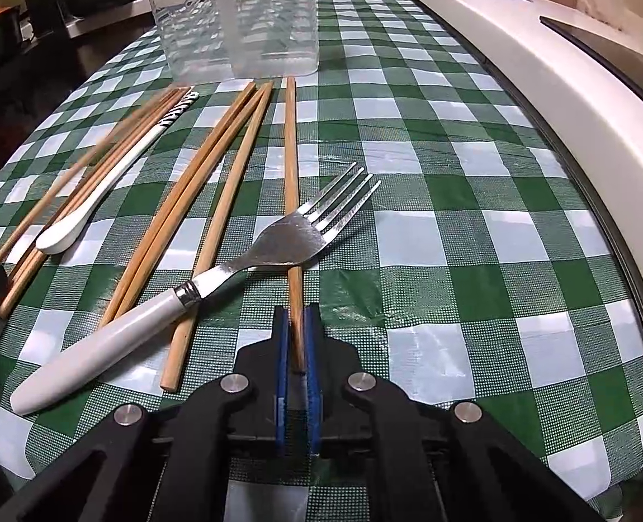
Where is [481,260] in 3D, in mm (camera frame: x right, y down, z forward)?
(73, 1, 145)

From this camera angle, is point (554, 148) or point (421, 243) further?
point (554, 148)

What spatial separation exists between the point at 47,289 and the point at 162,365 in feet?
0.299

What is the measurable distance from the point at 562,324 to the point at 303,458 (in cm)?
11.9

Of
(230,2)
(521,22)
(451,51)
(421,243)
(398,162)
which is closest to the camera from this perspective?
(421,243)

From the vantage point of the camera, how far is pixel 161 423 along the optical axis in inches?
2.72

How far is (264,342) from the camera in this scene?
10.1cm

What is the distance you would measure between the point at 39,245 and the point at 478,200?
0.791ft

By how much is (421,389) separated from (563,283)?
8.9cm

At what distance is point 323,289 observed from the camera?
141 mm

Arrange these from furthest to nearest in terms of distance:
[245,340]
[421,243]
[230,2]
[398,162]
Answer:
1. [230,2]
2. [398,162]
3. [421,243]
4. [245,340]

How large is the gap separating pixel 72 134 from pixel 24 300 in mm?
185

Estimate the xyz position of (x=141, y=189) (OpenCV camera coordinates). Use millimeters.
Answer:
(-107, -42, 181)

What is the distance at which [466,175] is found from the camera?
0.179 meters

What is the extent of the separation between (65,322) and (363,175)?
172 mm

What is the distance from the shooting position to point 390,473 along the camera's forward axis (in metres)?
0.056

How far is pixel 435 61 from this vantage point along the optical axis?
0.922ft

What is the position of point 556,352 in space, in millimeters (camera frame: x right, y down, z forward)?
(99, 40, 115)

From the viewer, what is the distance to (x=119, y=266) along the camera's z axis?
14.9cm

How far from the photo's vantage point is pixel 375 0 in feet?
1.495

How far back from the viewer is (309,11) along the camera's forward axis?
224 mm

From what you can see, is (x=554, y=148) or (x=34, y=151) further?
(x=34, y=151)

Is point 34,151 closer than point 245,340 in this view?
No
